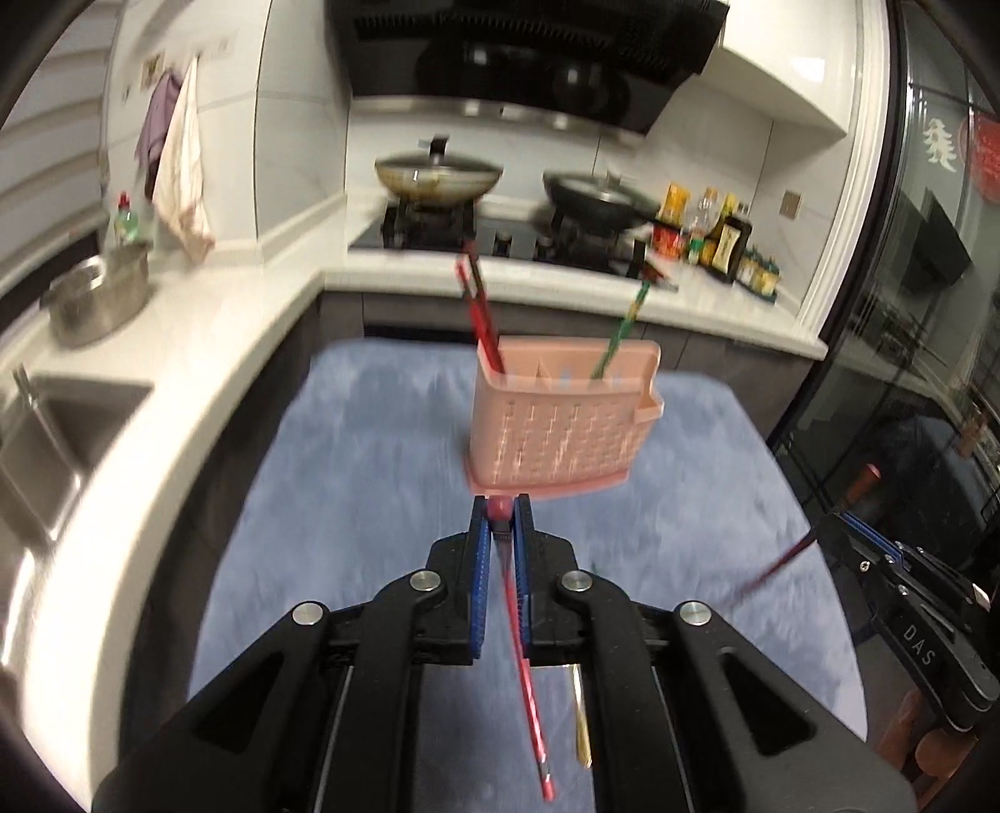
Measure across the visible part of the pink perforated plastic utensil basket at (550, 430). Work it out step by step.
True size ~ 16.2 cm
Edge pixels: (563, 495), (568, 339)
Size in the image = sqrt((568 - 563)**2 + (495 - 339)**2) = 156 px
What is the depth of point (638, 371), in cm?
39.3
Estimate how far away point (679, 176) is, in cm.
105.2
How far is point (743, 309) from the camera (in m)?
0.860
